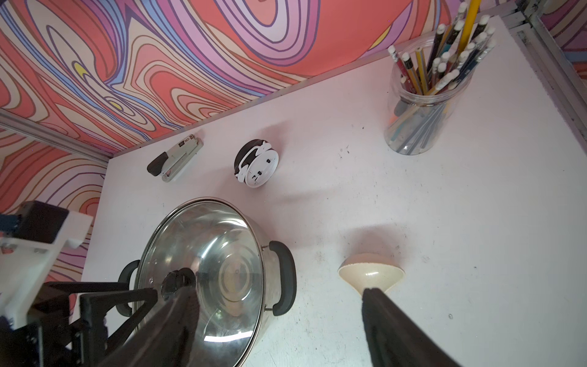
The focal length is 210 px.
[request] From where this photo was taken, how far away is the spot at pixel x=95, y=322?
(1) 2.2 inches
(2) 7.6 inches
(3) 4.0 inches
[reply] (2) 7.6 inches
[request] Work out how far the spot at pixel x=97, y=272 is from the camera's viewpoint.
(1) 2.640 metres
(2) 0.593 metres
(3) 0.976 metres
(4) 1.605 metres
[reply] (2) 0.593 metres
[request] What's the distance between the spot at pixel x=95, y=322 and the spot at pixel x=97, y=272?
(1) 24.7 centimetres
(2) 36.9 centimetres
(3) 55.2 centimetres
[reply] (3) 55.2 centimetres
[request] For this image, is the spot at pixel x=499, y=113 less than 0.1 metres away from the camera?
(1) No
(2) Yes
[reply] (1) No
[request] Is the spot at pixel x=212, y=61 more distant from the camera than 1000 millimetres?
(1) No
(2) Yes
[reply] (1) No
